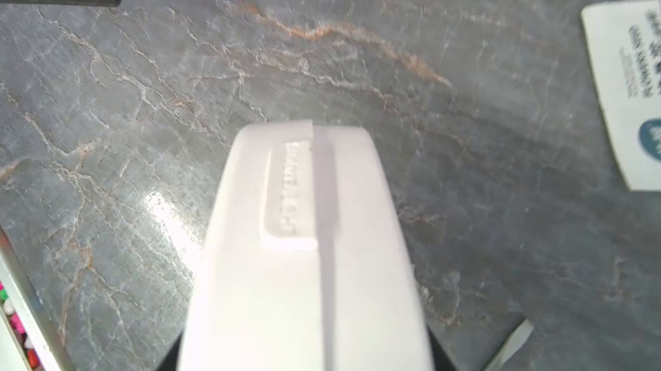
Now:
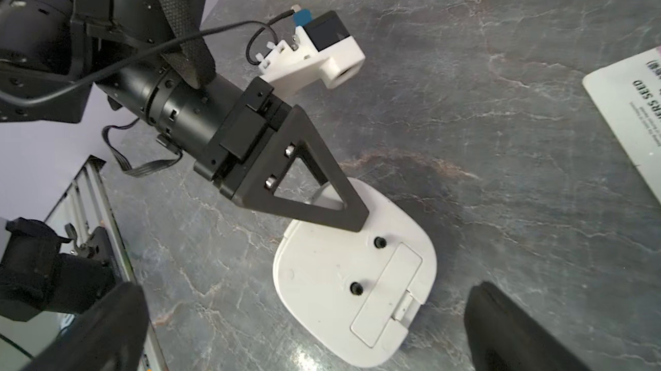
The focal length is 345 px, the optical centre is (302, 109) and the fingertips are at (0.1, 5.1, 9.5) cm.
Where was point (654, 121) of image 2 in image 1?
[634, 72]
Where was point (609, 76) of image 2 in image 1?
[609, 14]
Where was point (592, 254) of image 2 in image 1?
[541, 182]
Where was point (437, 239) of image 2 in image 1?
[392, 141]
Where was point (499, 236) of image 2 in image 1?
[458, 150]
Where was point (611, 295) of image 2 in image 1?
[546, 220]
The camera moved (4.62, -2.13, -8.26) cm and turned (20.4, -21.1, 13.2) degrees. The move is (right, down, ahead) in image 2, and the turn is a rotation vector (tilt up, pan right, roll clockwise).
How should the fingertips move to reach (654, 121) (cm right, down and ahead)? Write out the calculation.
Same point in image 1: (634, 72)
Lens distortion: small
Corrected for the turn = (634, 72) rotated by (-20.4, 21.1, -13.2) degrees = (1001, 68)
Parallax in x = 1001 - 654 = 347 px
Pixels from centre = 1001 - 302 = 699 px
Depth = (focal length * move right - pixels from centre * move ahead) / parallax = (345 * 4.62 - 699 * (-8.26)) / 347 = (1593.9 - (-5773.74)) / 347 = 7367.64 / 347 = 21.2 cm
Right of the camera = (x - centre x) * depth / focal length = (654 - 302) * 21.2 / 345 = 21.6 cm
Down from the camera = (y - centre y) * depth / focal length = (121 - 109) * 21.2 / 345 = 0.7 cm
Offset = (right, down, depth) - fingertips = (21.6, 0.7, 21.2) - (0.1, 5.1, 9.5) = (21.5, -4.4, 11.7) cm
Between the fingers? no
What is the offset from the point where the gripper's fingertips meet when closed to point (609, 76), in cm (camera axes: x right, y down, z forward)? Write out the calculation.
Same point in image 1: (609, 14)
Lens distortion: small
Corrected for the turn = (609, 14) rotated by (-20.4, 21.1, -13.2) degrees = (870, 8)
Parallax in x = 870 - 609 = 261 px
Pixels from centre = 870 - 302 = 568 px
Depth = (focal length * move right - pixels from centre * move ahead) / parallax = (345 * 4.62 - 568 * (-8.26)) / 261 = (1593.9 - (-4691.68)) / 261 = 6285.58 / 261 = 24.1 cm
Right of the camera ≈ 21.5 cm
Down from the camera ≈ -2.1 cm
Offset = (right, down, depth) - fingertips = (21.5, -2.1, 24.1) - (0.1, 5.1, 9.5) = (21.4, -7.2, 14.6) cm
Between the fingers? no
